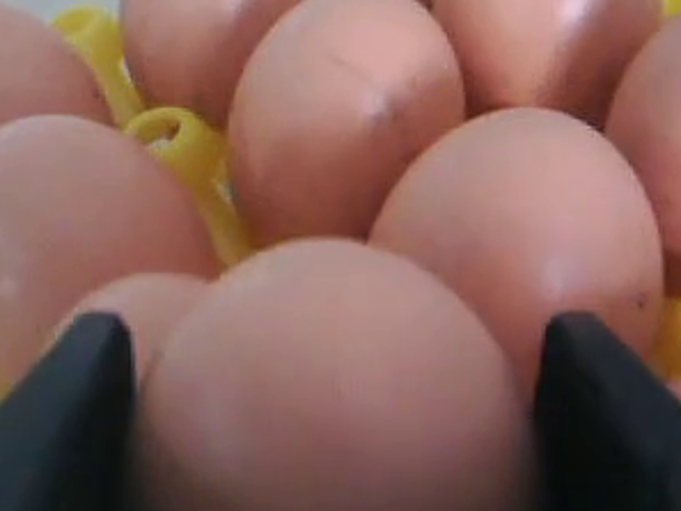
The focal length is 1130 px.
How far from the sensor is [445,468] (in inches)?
3.92

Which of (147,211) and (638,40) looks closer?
(147,211)

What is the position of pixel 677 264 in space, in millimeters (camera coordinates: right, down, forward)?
(53, 1, 179)

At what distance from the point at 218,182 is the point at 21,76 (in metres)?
0.045

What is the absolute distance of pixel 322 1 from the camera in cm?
20.3

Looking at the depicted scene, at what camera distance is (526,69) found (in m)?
0.205

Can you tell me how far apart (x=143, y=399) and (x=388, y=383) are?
0.079 ft

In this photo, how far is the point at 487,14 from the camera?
0.207 metres

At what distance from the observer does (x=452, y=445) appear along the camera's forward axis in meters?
0.100

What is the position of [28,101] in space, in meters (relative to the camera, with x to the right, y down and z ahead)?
(-0.059, -0.029, 0.212)

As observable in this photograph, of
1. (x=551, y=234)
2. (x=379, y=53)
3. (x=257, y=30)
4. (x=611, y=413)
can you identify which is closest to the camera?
(x=611, y=413)

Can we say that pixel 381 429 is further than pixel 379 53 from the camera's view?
No

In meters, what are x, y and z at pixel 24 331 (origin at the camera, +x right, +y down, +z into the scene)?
(-0.046, 0.011, 0.167)

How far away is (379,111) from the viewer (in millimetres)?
190

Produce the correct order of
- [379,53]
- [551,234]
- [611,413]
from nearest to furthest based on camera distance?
[611,413] < [551,234] < [379,53]

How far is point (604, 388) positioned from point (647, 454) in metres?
0.011

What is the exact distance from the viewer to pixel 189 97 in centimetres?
23.2

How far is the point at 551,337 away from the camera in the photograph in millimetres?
114

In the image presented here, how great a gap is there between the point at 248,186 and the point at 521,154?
0.057m

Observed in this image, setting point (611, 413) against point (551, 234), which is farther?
point (551, 234)

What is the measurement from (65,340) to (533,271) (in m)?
0.067

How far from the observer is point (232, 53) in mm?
229

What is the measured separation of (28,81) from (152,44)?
1.15 inches
